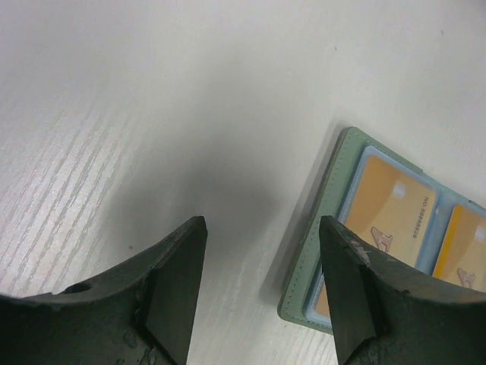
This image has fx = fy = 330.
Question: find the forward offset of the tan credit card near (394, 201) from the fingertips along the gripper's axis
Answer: Approximately 24 mm

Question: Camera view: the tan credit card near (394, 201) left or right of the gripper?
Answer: Right

